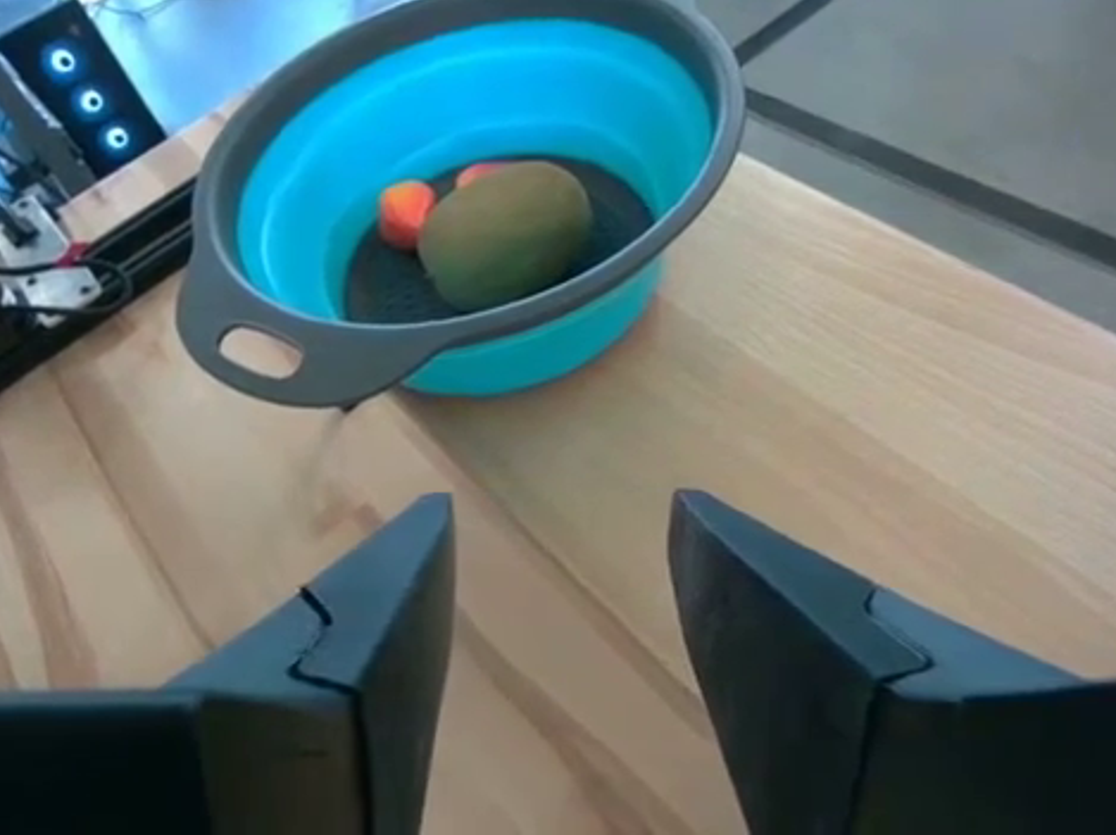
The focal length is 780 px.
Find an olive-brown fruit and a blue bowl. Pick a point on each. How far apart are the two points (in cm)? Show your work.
Olive-brown fruit: pixel (505, 229), depth ≈ 28.8 cm
Blue bowl: pixel (527, 65), depth ≈ 34.5 cm
Gap across the image ≈ 8.7 cm
Depth gap = 34.5 − 28.8 = 5.7 cm
Distance = √(gap across the image² + depth gap²) = √(8.7² + 5.7²) = 10.4 cm
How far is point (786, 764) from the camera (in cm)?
7.4
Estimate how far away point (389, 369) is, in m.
0.222
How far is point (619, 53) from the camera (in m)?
0.319
